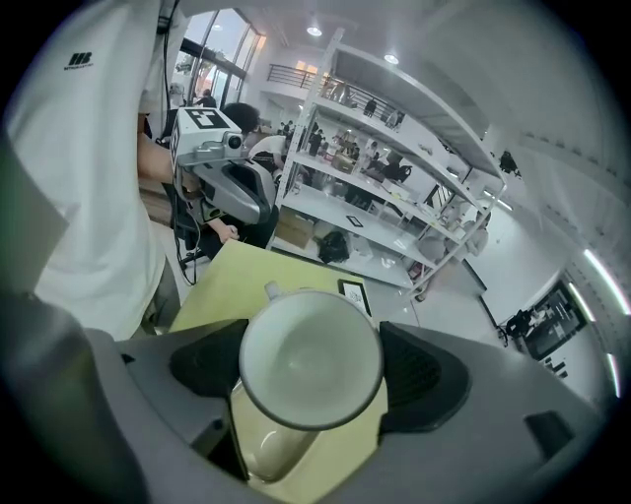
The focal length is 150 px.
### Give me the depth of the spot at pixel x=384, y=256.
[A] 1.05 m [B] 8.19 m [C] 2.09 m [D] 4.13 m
C

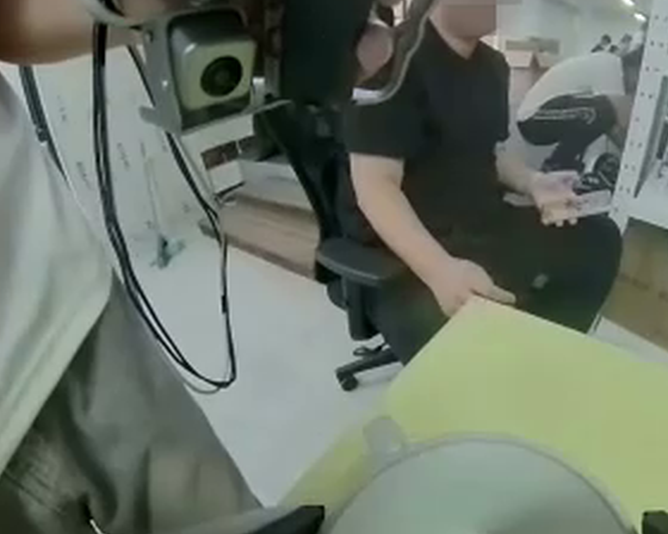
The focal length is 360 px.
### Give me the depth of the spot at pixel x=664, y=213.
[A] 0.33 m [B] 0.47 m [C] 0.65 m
C

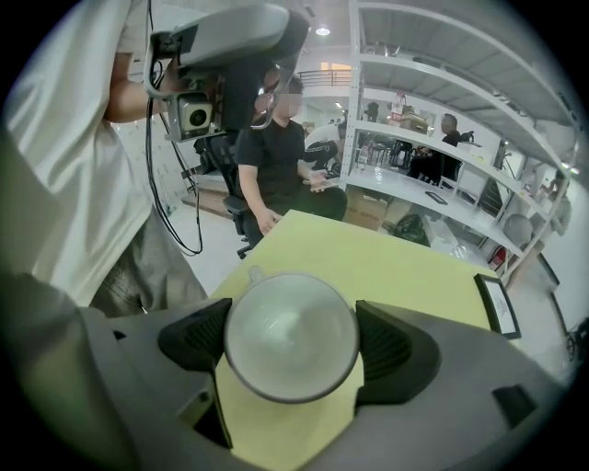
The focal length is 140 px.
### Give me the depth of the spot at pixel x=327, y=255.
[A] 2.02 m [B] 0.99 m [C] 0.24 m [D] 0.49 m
C

